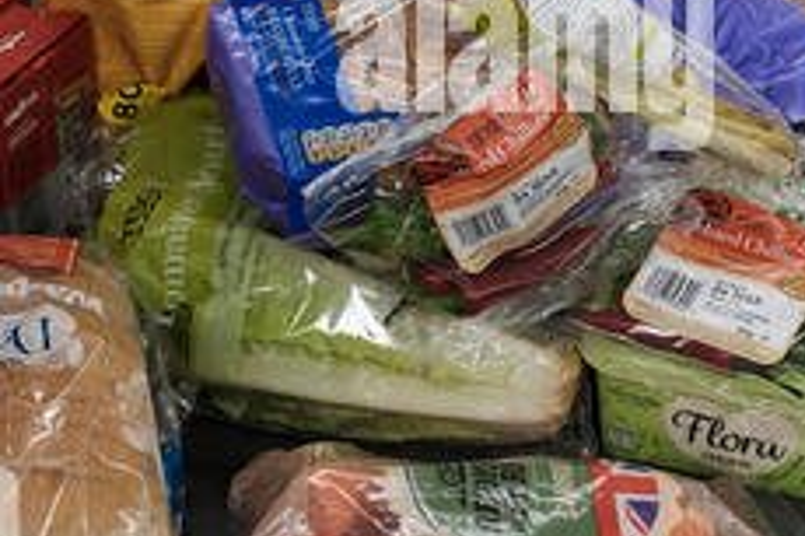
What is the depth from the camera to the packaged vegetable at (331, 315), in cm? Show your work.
Edges: (127, 133), (558, 434)
Actual size across the line of sight ~ 32.8 cm
Apparent size = sqrt((558 - 127)**2 + (434 - 133)**2) = 526 px
Focal length ~ 1380 px
Depth = focal length * actual size / apparent size = 1380 * 32.8 / 526 = 86.1 cm
